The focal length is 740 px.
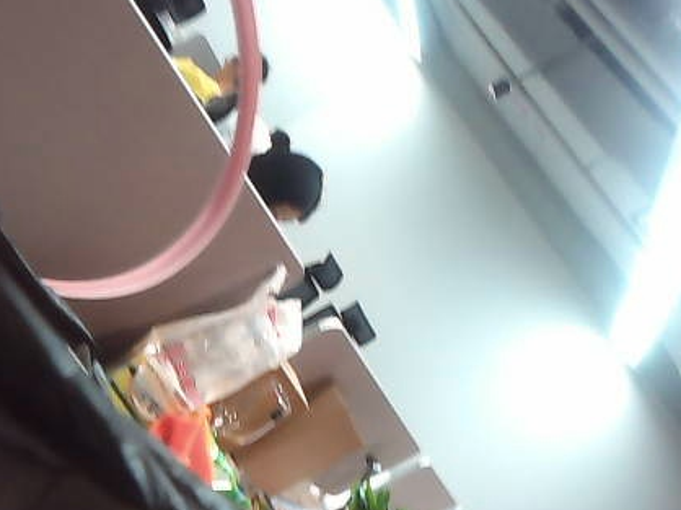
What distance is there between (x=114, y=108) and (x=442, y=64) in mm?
5243

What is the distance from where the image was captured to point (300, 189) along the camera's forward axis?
216.5cm

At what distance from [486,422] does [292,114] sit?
103.55 inches

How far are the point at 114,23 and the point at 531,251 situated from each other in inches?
182.81

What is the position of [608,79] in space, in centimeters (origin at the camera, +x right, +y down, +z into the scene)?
(158.4, -103.8, 443.7)

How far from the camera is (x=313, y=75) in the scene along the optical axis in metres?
5.558

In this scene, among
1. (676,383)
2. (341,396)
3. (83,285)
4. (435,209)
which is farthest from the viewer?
(435,209)

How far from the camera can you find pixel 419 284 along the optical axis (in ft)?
16.310

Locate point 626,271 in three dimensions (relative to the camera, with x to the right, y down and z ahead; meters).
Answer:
(1.858, 0.107, 4.814)

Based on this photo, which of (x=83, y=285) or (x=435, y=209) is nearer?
(x=83, y=285)

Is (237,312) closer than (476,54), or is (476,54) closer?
(237,312)

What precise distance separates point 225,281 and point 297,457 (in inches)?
22.31

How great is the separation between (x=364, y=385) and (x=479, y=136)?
409.3cm

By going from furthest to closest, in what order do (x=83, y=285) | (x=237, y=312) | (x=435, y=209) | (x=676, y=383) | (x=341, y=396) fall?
1. (x=435, y=209)
2. (x=676, y=383)
3. (x=341, y=396)
4. (x=237, y=312)
5. (x=83, y=285)

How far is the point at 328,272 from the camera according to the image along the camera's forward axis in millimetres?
3777

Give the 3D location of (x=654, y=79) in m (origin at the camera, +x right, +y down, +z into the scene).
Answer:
(1.518, -0.850, 3.636)

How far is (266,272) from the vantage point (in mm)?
1043

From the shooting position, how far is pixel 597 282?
4.898 m

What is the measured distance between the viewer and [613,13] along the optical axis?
12.211ft

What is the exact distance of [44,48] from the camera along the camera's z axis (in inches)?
24.36

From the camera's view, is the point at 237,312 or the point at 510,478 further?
the point at 510,478

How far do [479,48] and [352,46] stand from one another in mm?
952

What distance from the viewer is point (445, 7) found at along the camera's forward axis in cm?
551.4
